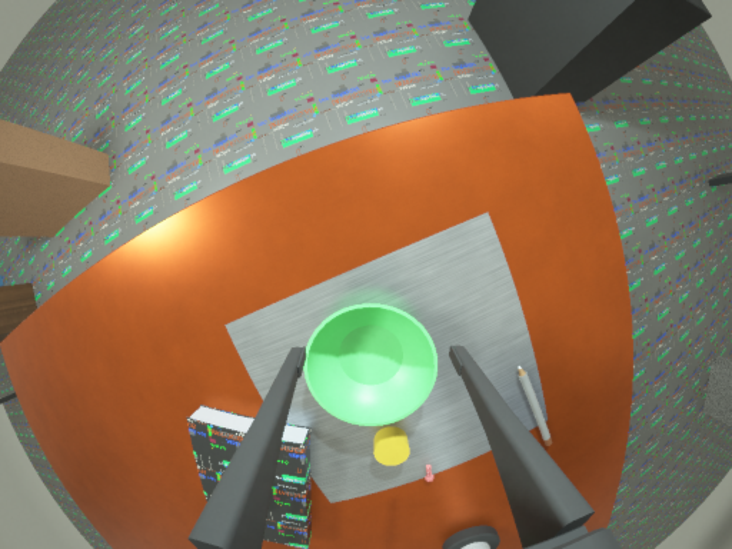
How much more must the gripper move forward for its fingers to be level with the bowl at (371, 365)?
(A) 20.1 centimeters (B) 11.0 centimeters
(B)

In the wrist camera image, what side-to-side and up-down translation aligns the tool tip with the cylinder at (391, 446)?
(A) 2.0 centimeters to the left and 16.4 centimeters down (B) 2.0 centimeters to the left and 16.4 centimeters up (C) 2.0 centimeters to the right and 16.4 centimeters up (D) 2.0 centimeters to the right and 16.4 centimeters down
(D)

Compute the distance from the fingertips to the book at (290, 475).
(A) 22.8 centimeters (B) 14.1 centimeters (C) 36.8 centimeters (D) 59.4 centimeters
(A)

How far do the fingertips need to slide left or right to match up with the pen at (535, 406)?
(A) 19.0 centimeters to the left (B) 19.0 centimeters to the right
(B)

